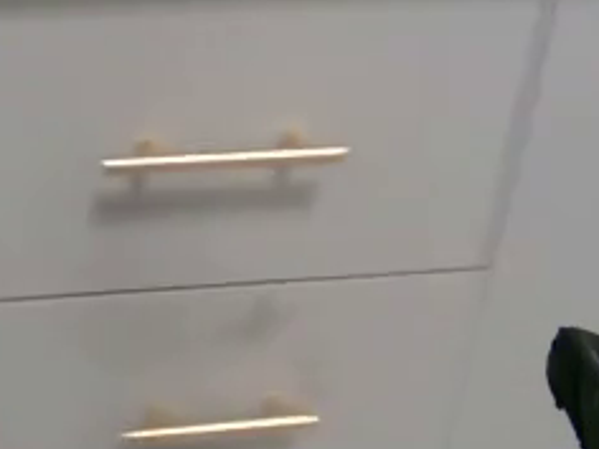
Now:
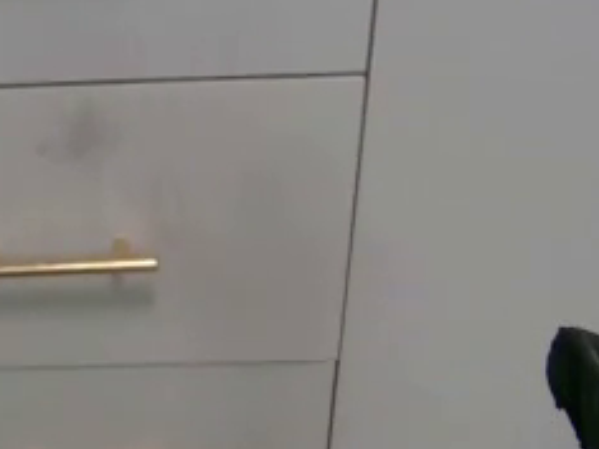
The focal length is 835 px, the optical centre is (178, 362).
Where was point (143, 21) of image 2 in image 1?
[330, 241]
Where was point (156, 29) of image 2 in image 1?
[339, 246]
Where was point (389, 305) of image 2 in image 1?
[482, 433]
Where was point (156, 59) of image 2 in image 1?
[334, 267]
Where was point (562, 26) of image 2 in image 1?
out of view
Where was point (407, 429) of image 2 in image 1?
out of view
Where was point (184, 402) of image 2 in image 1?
out of view
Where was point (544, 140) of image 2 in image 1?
out of view
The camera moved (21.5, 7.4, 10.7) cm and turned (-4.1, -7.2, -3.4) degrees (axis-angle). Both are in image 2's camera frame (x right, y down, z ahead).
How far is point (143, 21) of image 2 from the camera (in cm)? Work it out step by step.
Same point in image 1: (330, 241)
Lens distortion: small
Without the rotation = (330, 241) rotated by (4.1, 7.2, 3.4) degrees = (453, 187)
Shift in x = 453 - 143 = 310 px
Pixels from centre = 453 - 178 = 275 px
Depth = (focal length · move right - pixels from centre · move ahead) / shift = (835 · 21.5 - 275 · 10.7) / 310 = (17952.5 - 2942.5) / 310 = 15010 / 310 = 48.4 cm
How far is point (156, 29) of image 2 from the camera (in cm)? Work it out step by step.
Same point in image 1: (339, 246)
Lens distortion: small
Without the rotation = (339, 246) rotated by (4.1, 7.2, 3.4) degrees = (463, 193)
Shift in x = 463 - 156 = 307 px
Pixels from centre = 463 - 178 = 285 px
Depth = (focal length · move right - pixels from centre · move ahead) / shift = (835 · 21.5 - 285 · 10.7) / 307 = (17952.5 - 3049.5) / 307 = 14903 / 307 = 48.5 cm
